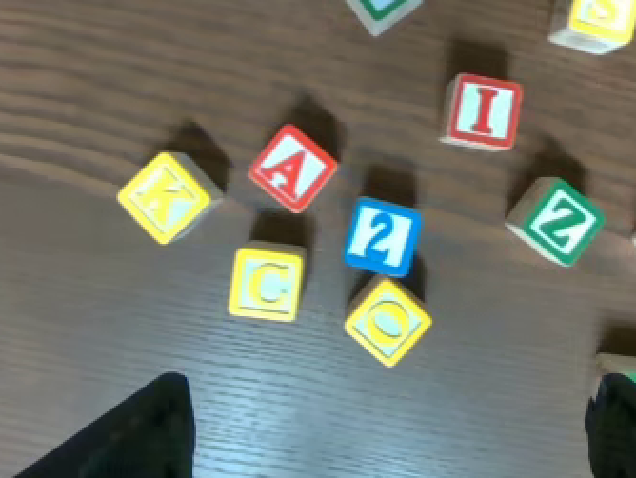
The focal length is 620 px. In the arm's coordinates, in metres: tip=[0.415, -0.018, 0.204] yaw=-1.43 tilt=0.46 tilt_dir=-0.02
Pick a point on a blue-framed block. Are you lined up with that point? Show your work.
Blue-framed block: pixel (379, 250)
Going straight down, the gripper lands at: (353, 266)
Offset right in the picture ~ 0.011 m
Offset up in the picture ~ 0.008 m
Picture right, in the arm's axes = (cos(yaw), sin(yaw)) = (cos(-1.43), sin(-1.43)) = (0.140, -0.990)
Picture up, in the arm's axes = (-sin(yaw), cos(yaw)) = (0.990, 0.140)
Move = offset right * picture right + offset up * picture up = 0.011 * (0.140, -0.990) + 0.008 * (0.990, 0.140) = (0.009, -0.010) m
Goal = tip + move = (0.415, -0.018) + (0.009, -0.010) = (0.424, -0.028) m
Length of the move = sqrt(0.009**2 + (-0.010)**2) = 0.013 m
Lined up (within 0.02 m)? 0.013 < 0.02, so yes
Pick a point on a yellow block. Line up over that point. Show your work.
Yellow block: pixel (389, 322)
Going straight down, the gripper lands at: (353, 266)
Offset right in the picture ~ 0.016 m
Offset up in the picture ~ -0.025 m
Picture right, in the arm's axes = (cos(yaw), sin(yaw)) = (cos(-1.43), sin(-1.43)) = (0.140, -0.990)
Picture up, in the arm's axes = (-sin(yaw), cos(yaw)) = (0.990, 0.140)
Move = offset right * picture right + offset up * picture up = 0.016 * (0.140, -0.990) + (-0.025) * (0.990, 0.140) = (-0.023, -0.019) m
Goal = tip + move = (0.415, -0.018) + (-0.023, -0.019) = (0.392, -0.037) m
Length of the move = sqrt((-0.023)**2 + (-0.019)**2) = 0.030 m
Lined up before the move (within 0.02 m)? 0.030 >= 0.02, so no
